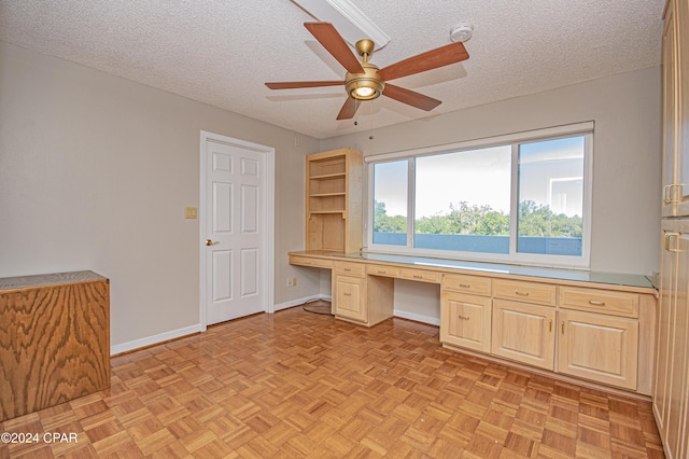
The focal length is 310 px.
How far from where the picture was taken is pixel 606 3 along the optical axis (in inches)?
69.9

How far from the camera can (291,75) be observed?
8.77 ft

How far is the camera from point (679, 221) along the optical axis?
1.47 metres

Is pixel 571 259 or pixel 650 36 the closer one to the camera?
pixel 650 36

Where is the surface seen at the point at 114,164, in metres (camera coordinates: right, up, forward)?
(-2.04, 0.58, 2.76)

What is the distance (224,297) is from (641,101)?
14.5ft

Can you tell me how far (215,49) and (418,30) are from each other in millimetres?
1448

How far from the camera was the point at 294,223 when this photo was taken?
445 cm

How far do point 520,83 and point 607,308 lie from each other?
6.49 ft

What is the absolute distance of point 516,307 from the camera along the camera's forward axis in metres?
2.59

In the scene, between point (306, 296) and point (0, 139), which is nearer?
point (0, 139)

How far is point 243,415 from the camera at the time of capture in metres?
1.97

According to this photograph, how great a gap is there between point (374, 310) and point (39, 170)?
3.29 meters

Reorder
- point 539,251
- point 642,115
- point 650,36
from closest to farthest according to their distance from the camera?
point 650,36 < point 642,115 < point 539,251

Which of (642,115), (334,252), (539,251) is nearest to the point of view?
(642,115)

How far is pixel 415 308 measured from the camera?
3828 millimetres

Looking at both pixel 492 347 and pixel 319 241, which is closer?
pixel 492 347

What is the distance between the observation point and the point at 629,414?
2.02 m

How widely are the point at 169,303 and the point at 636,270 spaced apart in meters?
4.21

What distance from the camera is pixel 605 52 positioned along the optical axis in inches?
89.2

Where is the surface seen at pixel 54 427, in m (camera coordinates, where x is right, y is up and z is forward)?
(-1.72, -1.17, 1.84)

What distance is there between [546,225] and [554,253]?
0.28 meters

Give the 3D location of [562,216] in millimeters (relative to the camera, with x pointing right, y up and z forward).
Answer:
(2057, 127, 2930)
